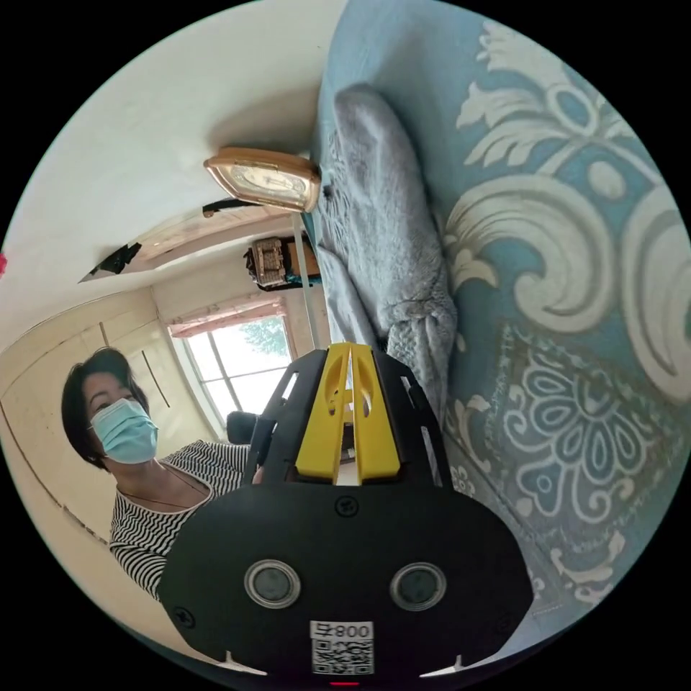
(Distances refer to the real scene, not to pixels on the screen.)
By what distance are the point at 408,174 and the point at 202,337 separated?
177.64 inches

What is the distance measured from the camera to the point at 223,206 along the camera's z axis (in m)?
0.872

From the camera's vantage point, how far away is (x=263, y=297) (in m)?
3.177

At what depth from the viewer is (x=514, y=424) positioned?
10.5 centimetres

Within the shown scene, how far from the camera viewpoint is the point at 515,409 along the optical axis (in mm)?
103

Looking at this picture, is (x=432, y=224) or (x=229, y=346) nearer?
(x=432, y=224)

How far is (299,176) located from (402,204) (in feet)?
1.991

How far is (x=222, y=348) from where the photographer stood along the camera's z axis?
3.610 m

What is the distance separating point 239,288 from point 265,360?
58.12 inches

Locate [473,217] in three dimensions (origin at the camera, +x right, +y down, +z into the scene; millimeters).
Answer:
(76, -83, 95)

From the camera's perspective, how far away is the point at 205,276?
9.238ft

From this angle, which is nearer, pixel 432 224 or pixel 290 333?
pixel 432 224

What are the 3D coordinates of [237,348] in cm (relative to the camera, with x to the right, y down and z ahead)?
(-217.1, -7.8, 365.9)

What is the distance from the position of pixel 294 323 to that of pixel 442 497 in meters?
3.567

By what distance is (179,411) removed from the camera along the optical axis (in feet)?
10.784

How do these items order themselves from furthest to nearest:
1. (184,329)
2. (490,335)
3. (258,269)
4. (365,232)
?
(184,329) > (258,269) > (365,232) > (490,335)

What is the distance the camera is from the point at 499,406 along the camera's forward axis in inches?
4.63

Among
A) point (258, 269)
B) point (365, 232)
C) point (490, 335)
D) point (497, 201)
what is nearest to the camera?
point (497, 201)

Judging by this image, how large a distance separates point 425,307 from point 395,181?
10.2cm

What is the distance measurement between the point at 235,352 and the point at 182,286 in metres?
1.617

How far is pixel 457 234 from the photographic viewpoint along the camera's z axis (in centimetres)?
11.4

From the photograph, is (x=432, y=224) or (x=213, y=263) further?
(x=213, y=263)

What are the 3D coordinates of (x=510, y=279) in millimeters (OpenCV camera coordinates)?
(90, -41, 88)
